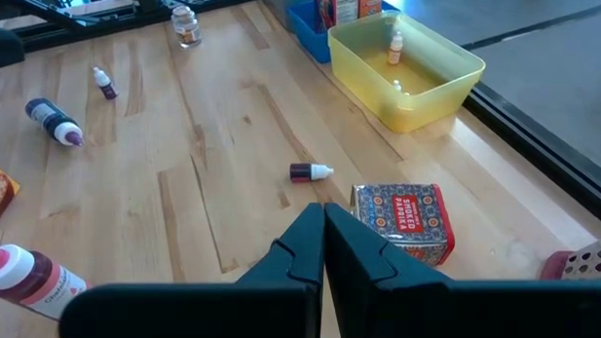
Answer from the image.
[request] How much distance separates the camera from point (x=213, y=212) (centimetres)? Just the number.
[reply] 34.2
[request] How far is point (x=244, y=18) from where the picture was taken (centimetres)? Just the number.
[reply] 62.5
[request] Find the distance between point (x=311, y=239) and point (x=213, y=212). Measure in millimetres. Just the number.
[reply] 283
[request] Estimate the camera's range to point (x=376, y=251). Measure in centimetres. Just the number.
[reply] 7.2
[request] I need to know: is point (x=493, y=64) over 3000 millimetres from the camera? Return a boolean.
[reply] False
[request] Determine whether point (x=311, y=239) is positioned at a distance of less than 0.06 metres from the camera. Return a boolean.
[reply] False
